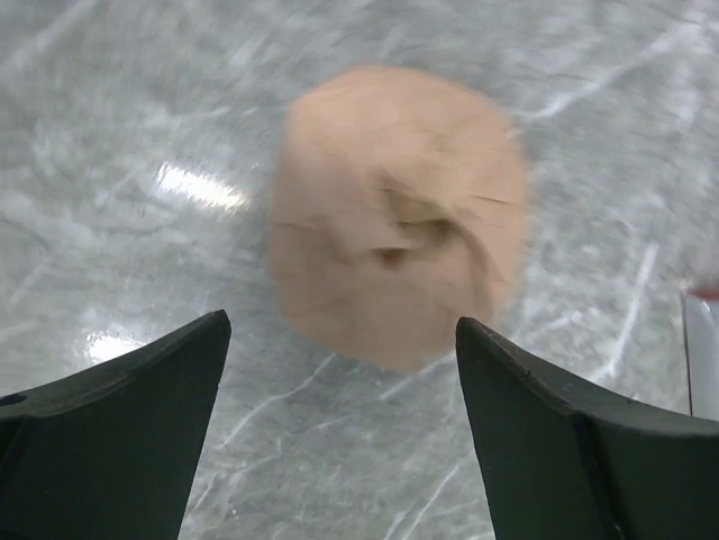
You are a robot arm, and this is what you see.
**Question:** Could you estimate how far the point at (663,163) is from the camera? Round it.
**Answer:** Around 0.31 metres

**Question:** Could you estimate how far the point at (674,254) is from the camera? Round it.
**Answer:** Around 0.32 metres

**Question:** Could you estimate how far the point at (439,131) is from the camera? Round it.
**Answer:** Around 0.15 metres

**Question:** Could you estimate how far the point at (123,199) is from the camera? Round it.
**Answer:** Around 0.24 metres

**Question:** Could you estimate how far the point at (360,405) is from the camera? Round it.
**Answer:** Around 0.28 metres

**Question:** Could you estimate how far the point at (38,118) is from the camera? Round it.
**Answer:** Around 0.22 metres

